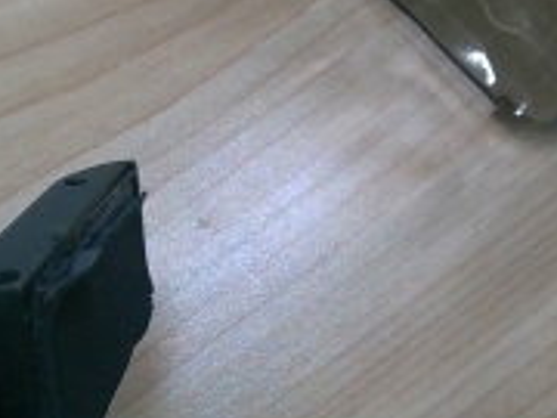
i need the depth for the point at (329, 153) Approx. 139 mm
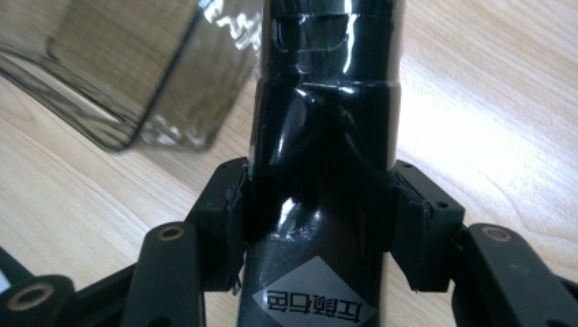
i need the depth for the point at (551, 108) Approx. 159 mm
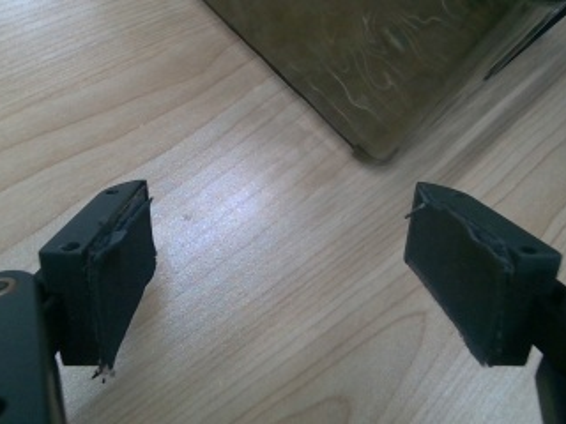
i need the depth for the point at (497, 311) Approx. 74 mm
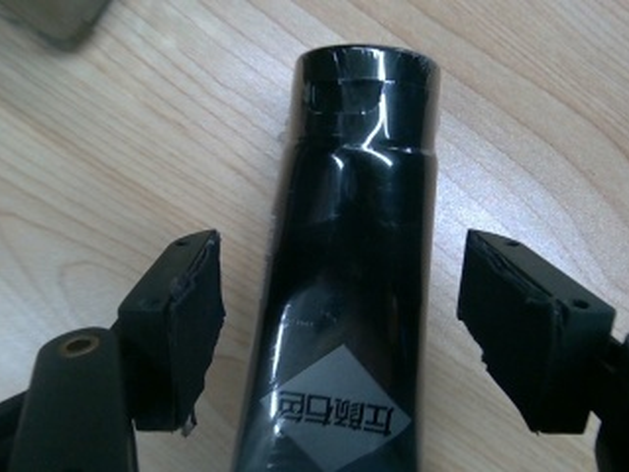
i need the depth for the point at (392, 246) Approx. 101 mm
